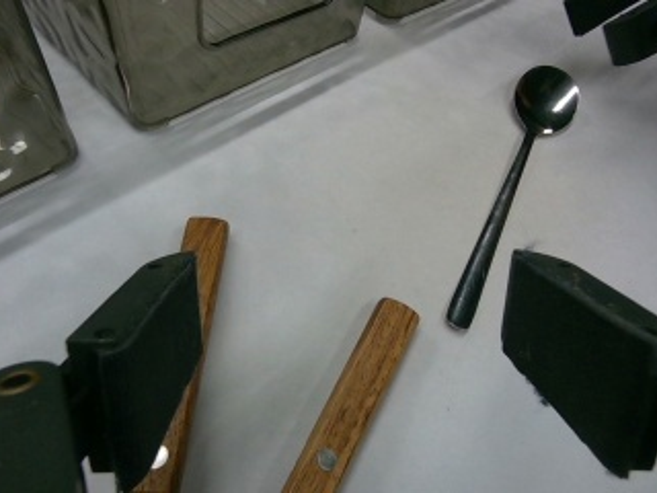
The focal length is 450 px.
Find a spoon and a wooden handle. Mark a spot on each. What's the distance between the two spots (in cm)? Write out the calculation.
Spoon: pixel (547, 91), depth ≈ 24.4 cm
Wooden handle: pixel (376, 354), depth ≈ 15.2 cm
Gap in the image plane ≈ 16.2 cm
Depth gap = 24.4 - 15.2 = 9.2 cm
Straight-line distance = √(gap in the image plane² + depth gap²) = √(16.2² + 9.2²) = 18.6 cm
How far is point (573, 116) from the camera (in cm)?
25.0
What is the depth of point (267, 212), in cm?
19.0
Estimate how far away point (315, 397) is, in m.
0.150
